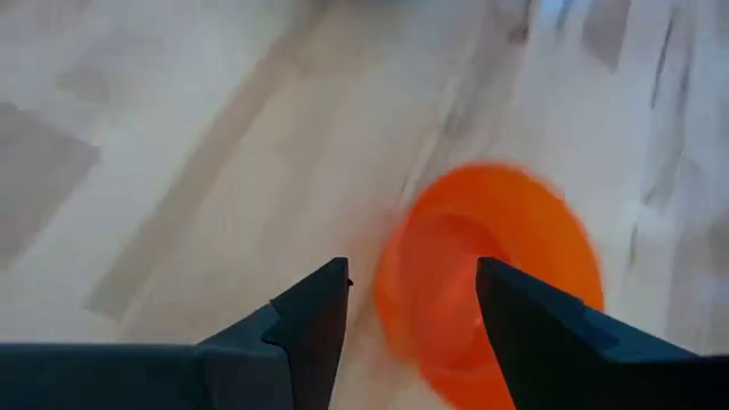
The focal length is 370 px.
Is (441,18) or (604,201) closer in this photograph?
(441,18)

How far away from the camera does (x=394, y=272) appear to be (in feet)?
0.63

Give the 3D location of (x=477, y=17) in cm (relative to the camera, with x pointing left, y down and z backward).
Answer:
(-7.8, -13.6, -25.9)

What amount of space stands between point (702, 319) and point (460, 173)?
0.843 ft

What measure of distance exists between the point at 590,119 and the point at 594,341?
0.920 ft

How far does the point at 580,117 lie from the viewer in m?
0.28

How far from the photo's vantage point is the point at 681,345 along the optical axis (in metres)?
0.27

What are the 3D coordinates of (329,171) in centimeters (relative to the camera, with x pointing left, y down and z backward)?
(2.0, -2.0, -19.3)

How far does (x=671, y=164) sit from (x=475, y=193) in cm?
23.1

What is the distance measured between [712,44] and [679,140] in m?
0.15

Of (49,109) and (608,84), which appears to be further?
(608,84)

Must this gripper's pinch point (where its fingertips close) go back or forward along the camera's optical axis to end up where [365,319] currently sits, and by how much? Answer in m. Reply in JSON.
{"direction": "forward", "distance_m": 0.075}

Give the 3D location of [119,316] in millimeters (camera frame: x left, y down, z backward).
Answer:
(99, 42, -146)

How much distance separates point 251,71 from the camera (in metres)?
0.19

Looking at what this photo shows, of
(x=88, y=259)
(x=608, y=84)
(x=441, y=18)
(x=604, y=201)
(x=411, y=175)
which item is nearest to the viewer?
(x=88, y=259)

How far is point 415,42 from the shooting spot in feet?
0.76

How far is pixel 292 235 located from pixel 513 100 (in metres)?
0.18

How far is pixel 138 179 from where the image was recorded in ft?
0.52

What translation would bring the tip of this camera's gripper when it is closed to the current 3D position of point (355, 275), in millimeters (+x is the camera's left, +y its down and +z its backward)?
(16, 14, -77)

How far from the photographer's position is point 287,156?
18.6 centimetres

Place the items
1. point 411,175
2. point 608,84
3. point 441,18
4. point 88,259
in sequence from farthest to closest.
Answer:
point 608,84 → point 441,18 → point 411,175 → point 88,259

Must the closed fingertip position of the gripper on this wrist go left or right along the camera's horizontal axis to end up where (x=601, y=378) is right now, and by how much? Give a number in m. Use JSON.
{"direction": "right", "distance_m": 0.024}

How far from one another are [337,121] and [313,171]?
3.2 centimetres

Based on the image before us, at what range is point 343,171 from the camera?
0.20 m

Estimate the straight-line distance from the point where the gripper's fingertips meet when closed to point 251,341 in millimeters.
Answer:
58

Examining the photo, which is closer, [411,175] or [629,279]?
[411,175]

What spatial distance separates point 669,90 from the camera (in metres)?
0.34
